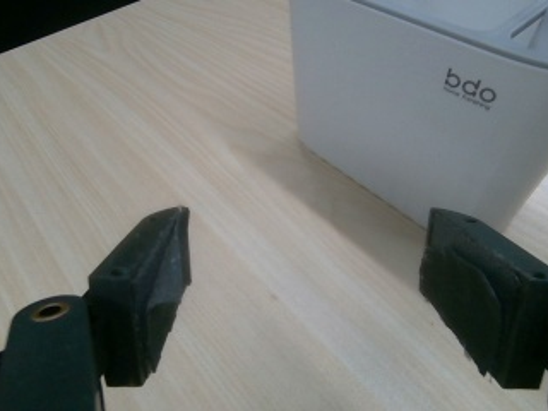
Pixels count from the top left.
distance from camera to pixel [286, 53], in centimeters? About 34.4 cm
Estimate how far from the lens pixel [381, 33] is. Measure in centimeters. About 15.5 cm
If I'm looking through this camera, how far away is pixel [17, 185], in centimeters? About 25.7 cm
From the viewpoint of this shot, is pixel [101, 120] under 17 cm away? No
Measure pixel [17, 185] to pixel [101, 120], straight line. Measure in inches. About 3.1 in
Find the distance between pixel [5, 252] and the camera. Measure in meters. About 0.223 m
